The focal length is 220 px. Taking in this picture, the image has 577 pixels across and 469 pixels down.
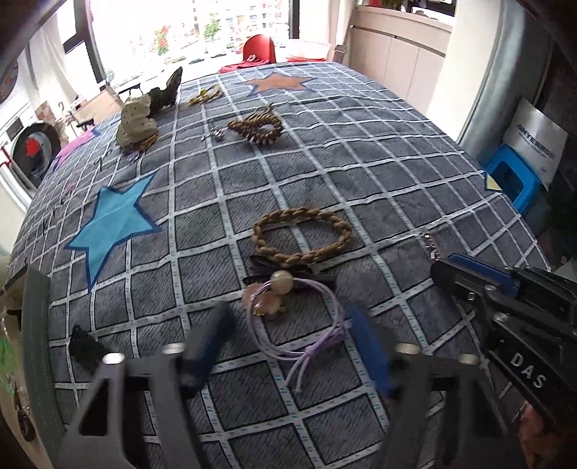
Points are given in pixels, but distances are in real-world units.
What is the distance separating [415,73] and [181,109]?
151.4cm

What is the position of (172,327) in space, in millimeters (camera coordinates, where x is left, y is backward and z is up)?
(73, -117, -49)

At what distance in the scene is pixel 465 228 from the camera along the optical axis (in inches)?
6.09

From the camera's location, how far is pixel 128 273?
134mm

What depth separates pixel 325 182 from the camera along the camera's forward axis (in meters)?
0.176

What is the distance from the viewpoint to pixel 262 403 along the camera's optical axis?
97 mm

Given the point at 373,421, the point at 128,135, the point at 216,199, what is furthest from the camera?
the point at 128,135

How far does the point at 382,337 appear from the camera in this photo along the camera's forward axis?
8.0 cm

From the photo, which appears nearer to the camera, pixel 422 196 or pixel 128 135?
pixel 422 196

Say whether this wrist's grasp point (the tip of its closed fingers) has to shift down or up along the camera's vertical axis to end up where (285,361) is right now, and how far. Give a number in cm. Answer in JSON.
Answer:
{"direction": "down", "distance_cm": 2.7}

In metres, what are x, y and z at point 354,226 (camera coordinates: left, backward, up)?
(-0.045, -0.154, 0.015)

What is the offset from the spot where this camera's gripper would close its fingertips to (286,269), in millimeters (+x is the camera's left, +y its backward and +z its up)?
(2, -4, 21)

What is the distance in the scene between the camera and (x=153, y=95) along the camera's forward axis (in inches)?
9.59

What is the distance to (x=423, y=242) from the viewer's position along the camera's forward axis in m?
0.147

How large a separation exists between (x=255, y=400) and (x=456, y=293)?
0.129 m

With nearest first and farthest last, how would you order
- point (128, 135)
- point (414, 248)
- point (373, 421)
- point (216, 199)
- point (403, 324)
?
point (373, 421)
point (403, 324)
point (414, 248)
point (216, 199)
point (128, 135)

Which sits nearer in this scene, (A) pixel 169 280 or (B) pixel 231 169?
(A) pixel 169 280

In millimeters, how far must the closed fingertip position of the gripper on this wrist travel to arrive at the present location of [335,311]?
27

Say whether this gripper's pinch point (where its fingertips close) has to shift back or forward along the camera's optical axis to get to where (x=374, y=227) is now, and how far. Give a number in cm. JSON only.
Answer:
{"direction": "forward", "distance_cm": 2.3}

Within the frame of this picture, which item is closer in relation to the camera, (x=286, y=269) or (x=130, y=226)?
(x=286, y=269)

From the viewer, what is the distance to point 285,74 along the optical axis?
1.136ft

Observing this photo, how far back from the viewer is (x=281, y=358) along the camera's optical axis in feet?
0.361

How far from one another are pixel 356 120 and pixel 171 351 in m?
0.289

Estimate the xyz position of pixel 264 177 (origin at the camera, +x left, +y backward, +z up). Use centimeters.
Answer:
(2.2, -17.9, 5.8)

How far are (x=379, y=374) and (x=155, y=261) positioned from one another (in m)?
0.154

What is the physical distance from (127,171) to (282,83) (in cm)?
28.7

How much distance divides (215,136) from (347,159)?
14.6 cm
